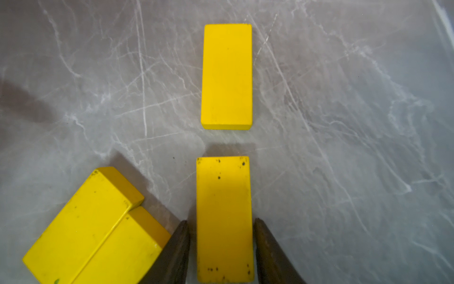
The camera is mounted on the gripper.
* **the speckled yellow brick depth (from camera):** 9.1 cm
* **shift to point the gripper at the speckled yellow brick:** 0.0 cm right; 1.1 cm up
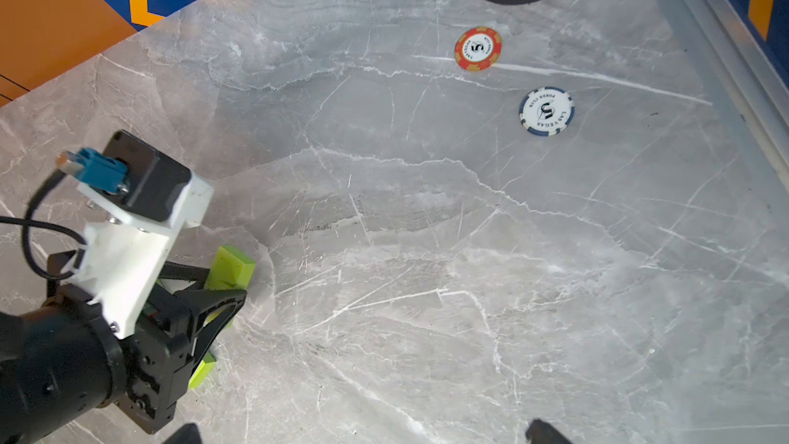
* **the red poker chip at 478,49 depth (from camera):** 29.7 cm
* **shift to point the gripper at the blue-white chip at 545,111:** 14.5 cm right; 6.5 cm up
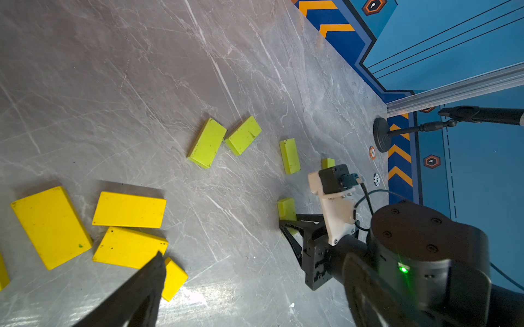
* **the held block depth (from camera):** 32.1 cm
